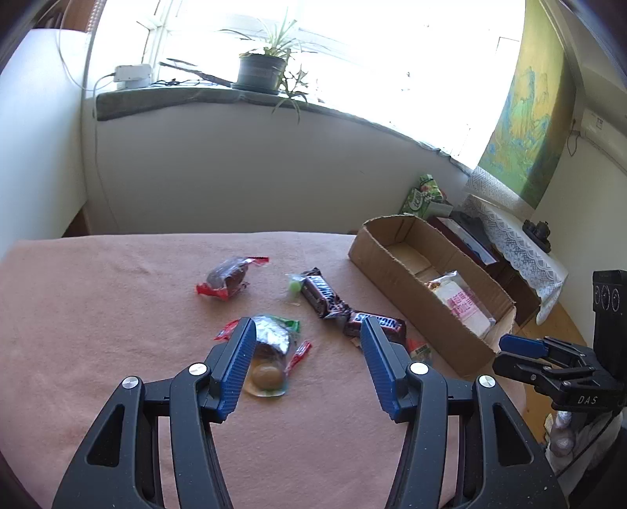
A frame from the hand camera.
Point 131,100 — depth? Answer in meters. 0.385 meters
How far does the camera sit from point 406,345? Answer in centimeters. 24.0 centimeters
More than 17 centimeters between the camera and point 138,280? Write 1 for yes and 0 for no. 1
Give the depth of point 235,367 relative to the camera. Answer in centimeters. 8.3 centimeters
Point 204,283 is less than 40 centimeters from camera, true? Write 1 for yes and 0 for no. 1
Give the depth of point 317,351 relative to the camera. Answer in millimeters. 231 millimeters
